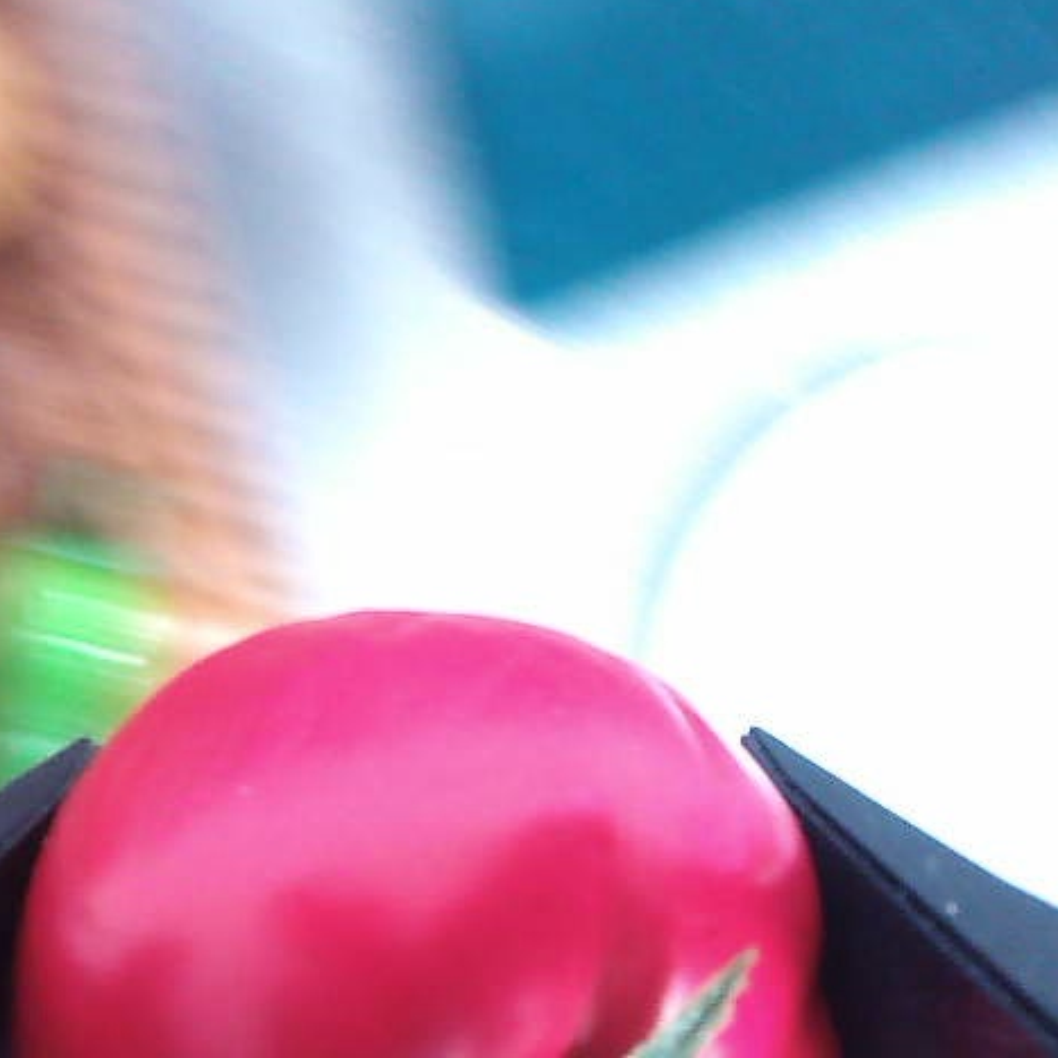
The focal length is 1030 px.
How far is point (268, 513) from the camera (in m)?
0.268
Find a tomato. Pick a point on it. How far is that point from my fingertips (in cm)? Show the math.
Where the fingertips would meet: at (435, 762), depth: about 12.3 cm
Tomato: at (388, 832), depth: about 7.7 cm
Ahead = object depth - fingertip depth = 7.7 - 12.3 = -4.6 cm
Right of the fingertips: about -0.4 cm
Down from the fingertips: about -0.6 cm
Distance = sqrt(ahead^2 + right^2 + down^2) = sqrt((-4.6)^2 + (-0.4)^2 + (-0.6)^2) = 4.7 cm
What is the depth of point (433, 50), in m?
0.261
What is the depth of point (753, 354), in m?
0.292
